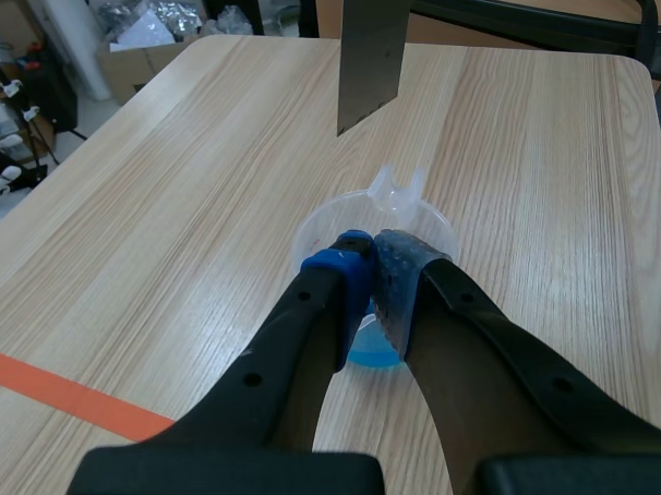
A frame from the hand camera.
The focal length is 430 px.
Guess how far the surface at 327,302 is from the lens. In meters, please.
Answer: 0.082 meters.
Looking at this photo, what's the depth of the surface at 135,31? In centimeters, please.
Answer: 199.3 centimeters.
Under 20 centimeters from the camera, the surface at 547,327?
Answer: No.
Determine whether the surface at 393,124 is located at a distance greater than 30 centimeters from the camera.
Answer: Yes.
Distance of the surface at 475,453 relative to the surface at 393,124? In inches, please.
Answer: 16.8 inches.
